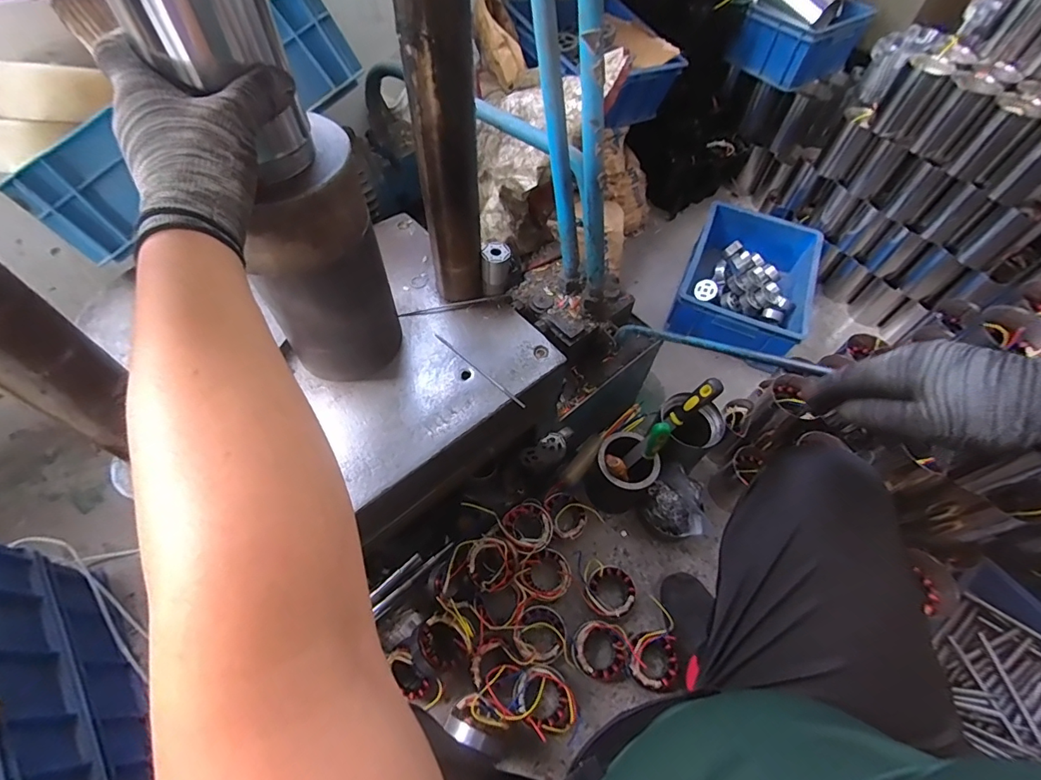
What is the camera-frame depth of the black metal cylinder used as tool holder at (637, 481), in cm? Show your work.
Opposite edges: (638, 433), (599, 511)
Actual size parallel to the image plane ~ 16.8 cm
Apparent size = sqrt((638 - 599)**2 + (511 - 433)**2) = 87 px
Focal length ~ 470 px
Distance = focal length * actual size / apparent size = 470 * 16.8 / 87 = 90.8 cm
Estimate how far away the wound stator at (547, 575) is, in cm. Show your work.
Opposite edges: (528, 556), (564, 595)
Actual size parallel to the image plane ~ 9.5 cm
Apparent size = sqrt((564 - 528)**2 + (595 - 556)**2) = 53 px
Distance = focal length * actual size / apparent size = 470 * 9.5 / 53 = 84.2 cm
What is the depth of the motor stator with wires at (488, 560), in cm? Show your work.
Opposite edges: (491, 536), (491, 593)
Actual size parallel to the image plane ~ 9.7 cm
Apparent size = 593 - 536 = 57 px
Distance = focal length * actual size / apparent size = 470 * 9.7 / 57 = 80.0 cm
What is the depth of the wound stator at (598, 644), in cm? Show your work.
Opposite edges: (601, 620), (601, 681)
Actual size parallel to the image plane ~ 10.5 cm
Apparent size = 681 - 620 = 61 px
Distance = focal length * actual size / apparent size = 470 * 10.5 / 61 = 80.9 cm
